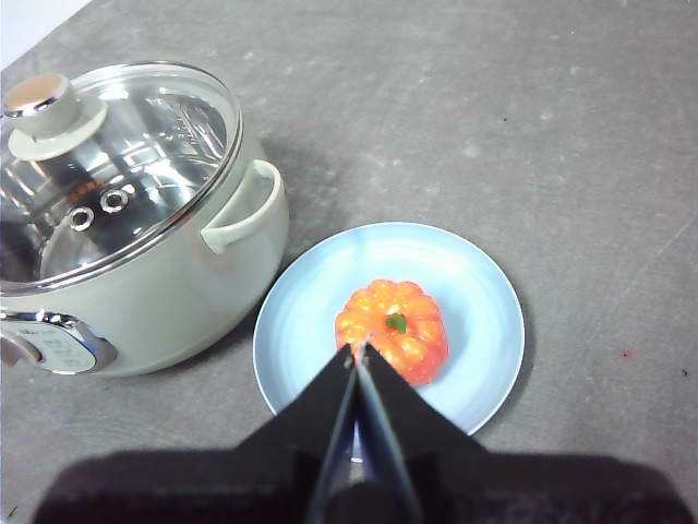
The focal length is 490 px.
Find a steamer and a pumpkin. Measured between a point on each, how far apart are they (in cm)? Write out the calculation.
Steamer: pixel (164, 285), depth ≈ 31.8 cm
Pumpkin: pixel (393, 326), depth ≈ 32.2 cm
Difference across the image ≈ 15.1 cm
Depth difference = 32.2 − 31.8 = 0.4 cm
Straight-line distance = √(difference across the image² + depth difference²) = √(15.1² + 0.4²) = 15.1 cm
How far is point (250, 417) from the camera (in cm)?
36.5
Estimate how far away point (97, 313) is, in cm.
30.9
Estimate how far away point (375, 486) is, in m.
0.072
